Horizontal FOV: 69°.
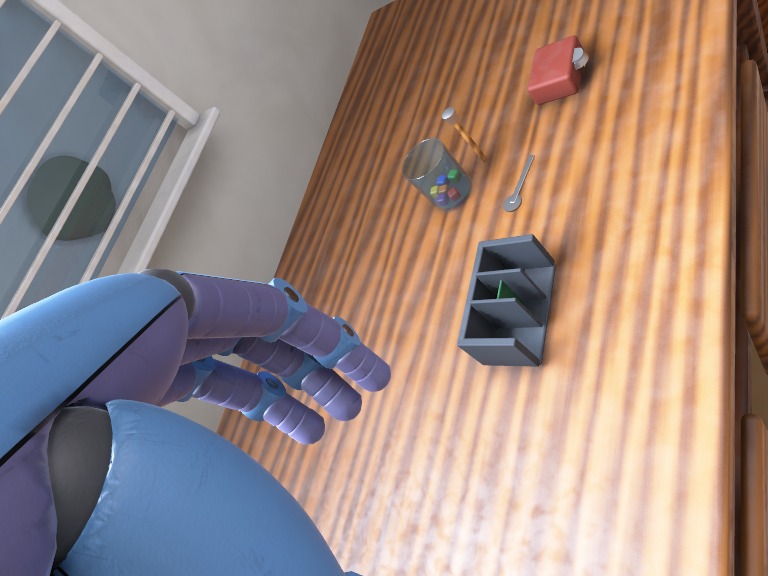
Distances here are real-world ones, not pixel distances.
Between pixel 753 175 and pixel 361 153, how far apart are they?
0.891 metres

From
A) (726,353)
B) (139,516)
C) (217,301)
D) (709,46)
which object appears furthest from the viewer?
(709,46)

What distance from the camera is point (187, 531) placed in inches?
3.05

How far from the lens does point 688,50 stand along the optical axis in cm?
96.9

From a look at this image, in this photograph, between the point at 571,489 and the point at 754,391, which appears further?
the point at 754,391

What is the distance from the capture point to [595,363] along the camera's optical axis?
0.809 metres

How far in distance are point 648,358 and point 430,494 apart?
1.270 ft

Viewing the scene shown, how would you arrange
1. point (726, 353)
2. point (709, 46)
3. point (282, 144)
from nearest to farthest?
point (726, 353) < point (709, 46) < point (282, 144)

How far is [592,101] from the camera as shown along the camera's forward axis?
105.1cm

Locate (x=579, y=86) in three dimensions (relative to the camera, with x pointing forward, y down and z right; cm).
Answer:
(109.1, -39.7, 38.5)

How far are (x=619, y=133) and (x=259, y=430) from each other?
92.8 cm

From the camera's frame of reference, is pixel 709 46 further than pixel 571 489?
Yes

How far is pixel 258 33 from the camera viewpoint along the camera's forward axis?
7.076ft

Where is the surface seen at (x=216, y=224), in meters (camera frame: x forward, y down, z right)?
(1.954, -0.224, -0.591)

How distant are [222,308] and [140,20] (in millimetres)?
2007

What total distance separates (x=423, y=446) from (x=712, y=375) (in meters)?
0.443

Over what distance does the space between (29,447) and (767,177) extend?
3.974ft

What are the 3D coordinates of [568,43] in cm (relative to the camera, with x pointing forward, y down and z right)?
(109.0, -48.1, 36.3)

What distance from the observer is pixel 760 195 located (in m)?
0.905

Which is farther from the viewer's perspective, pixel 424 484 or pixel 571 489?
pixel 424 484

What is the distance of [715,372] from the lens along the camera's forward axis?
706 mm

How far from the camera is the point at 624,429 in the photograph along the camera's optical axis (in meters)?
0.742

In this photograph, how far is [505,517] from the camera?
0.786 meters
